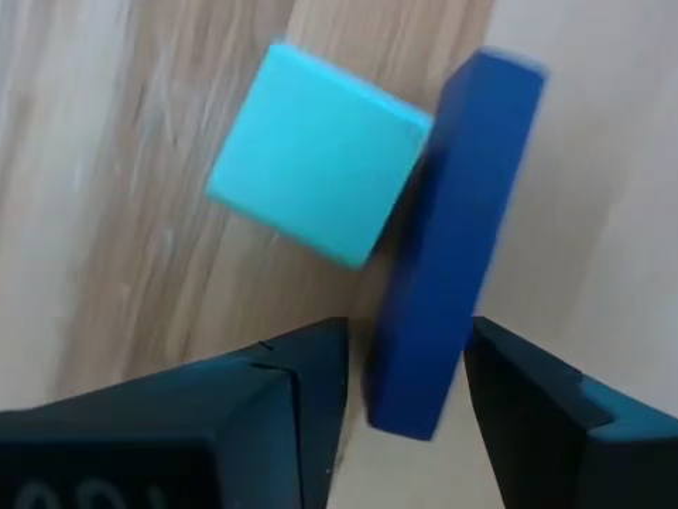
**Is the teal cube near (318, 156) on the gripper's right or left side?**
left

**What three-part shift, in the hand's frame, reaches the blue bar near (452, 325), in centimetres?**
0.6 to the right, 1.4 up and 2.0 back

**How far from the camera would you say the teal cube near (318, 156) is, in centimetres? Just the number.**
7.9

